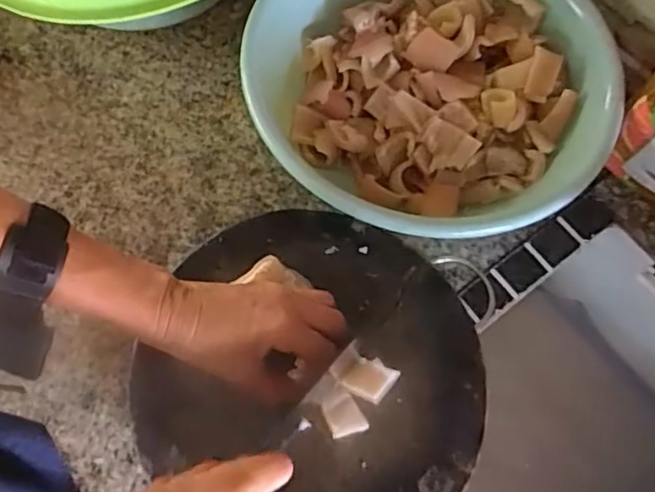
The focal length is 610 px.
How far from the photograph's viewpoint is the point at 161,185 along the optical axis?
1.783ft

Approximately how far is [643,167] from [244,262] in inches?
12.89

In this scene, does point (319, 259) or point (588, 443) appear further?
point (588, 443)

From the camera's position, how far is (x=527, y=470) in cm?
68.4

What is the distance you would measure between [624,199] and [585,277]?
0.487 feet

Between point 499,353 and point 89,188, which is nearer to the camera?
point 89,188

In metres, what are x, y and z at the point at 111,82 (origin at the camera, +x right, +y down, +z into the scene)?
(-0.211, -0.160, 0.574)

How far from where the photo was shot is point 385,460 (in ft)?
1.463

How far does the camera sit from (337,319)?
421 mm

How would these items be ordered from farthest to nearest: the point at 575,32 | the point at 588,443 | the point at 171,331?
1. the point at 588,443
2. the point at 575,32
3. the point at 171,331

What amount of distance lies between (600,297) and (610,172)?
18.3cm

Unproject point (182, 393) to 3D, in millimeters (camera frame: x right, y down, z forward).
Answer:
(-117, 117, 488)

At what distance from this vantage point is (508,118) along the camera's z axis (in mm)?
514

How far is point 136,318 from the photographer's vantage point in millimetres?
384

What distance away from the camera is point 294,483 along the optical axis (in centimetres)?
44.0

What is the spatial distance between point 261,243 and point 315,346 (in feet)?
0.380

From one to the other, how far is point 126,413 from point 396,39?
1.267ft

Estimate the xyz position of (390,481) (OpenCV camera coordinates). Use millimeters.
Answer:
(42, 162, 443)

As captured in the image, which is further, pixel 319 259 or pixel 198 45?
pixel 198 45

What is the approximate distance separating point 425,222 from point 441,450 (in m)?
0.160

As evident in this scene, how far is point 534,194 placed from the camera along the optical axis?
0.477m

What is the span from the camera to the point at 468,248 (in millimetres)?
542

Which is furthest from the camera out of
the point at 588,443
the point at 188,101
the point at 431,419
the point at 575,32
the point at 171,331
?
the point at 588,443
